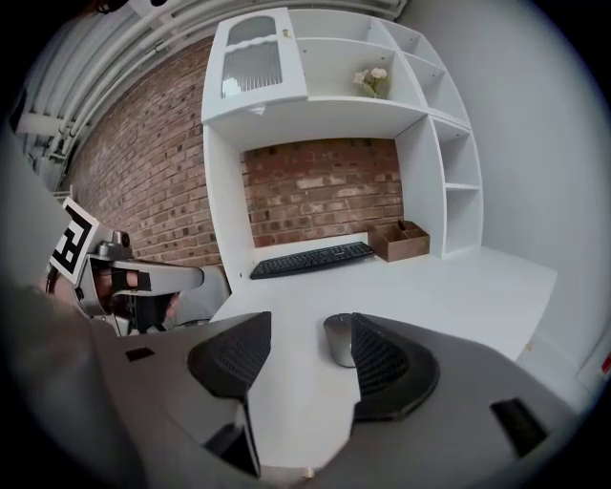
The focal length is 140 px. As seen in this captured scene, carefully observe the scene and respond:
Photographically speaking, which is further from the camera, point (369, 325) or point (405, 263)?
point (405, 263)

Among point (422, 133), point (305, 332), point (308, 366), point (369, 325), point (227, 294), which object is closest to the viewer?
point (369, 325)

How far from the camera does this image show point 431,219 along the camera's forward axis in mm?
432

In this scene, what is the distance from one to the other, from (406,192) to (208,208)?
3.077 feet

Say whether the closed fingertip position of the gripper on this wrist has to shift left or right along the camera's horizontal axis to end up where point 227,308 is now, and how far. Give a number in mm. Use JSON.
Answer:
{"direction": "left", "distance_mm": 197}

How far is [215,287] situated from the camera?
60.0 cm

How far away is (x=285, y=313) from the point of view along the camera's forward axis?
293 millimetres

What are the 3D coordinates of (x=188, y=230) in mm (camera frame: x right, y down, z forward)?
(-641, -70, 651)

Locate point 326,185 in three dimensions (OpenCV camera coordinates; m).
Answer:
(0.088, -0.267, 0.634)

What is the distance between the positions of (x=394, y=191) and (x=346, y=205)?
278 millimetres

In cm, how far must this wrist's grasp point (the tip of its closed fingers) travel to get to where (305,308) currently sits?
21.6

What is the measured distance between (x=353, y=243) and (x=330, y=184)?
0.29m

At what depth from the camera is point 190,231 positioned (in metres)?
0.65

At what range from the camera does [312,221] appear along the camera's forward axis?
666 millimetres

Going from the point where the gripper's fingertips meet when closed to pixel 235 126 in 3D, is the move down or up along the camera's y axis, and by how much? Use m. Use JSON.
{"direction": "up", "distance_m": 0.413}

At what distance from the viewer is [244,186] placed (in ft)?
2.04

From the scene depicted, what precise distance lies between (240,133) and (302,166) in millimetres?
303

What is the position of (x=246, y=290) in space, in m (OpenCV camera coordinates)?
(-0.184, 0.145, 0.410)

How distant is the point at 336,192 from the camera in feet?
2.10

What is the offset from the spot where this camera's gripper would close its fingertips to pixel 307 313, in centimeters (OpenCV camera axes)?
(0.9, 9.5, 17.9)

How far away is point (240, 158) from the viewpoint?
1.746 feet

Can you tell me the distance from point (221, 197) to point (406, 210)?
28.56 inches

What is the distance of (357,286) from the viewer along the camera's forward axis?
0.36 meters

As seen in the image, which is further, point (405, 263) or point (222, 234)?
point (405, 263)

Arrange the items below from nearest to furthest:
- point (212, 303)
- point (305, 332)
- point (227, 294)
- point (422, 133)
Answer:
point (305, 332), point (422, 133), point (227, 294), point (212, 303)

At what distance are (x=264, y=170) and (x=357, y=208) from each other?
47.1cm
